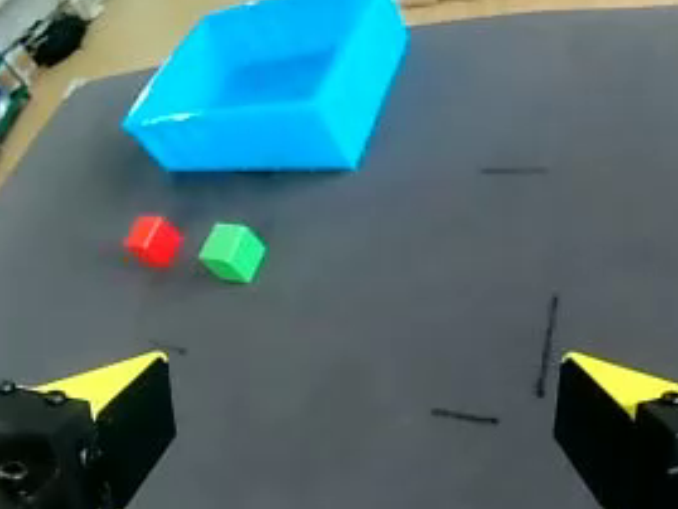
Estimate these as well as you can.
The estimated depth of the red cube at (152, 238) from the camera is 42.1 centimetres.
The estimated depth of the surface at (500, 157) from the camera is 34.5 centimetres.
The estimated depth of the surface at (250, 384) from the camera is 33.5 centimetres.
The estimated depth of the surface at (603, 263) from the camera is 27.1 centimetres.
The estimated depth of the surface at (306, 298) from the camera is 35.5 centimetres.
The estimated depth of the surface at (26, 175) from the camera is 70.1 centimetres.
